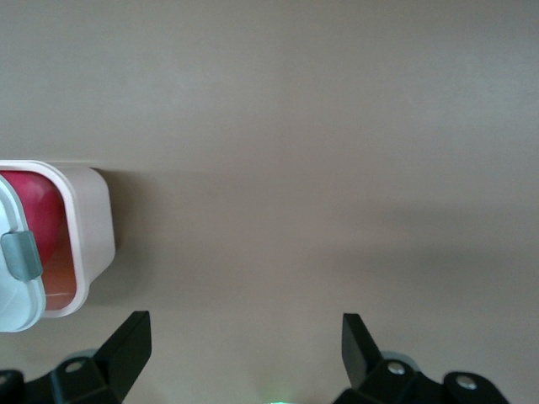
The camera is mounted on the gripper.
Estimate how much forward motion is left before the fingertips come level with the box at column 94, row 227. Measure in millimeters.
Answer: 346 millimeters
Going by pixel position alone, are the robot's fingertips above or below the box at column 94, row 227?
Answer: below
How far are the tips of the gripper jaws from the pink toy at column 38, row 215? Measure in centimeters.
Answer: 41.2 centimeters
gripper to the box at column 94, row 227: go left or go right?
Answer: left
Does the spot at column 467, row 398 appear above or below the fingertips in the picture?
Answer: below
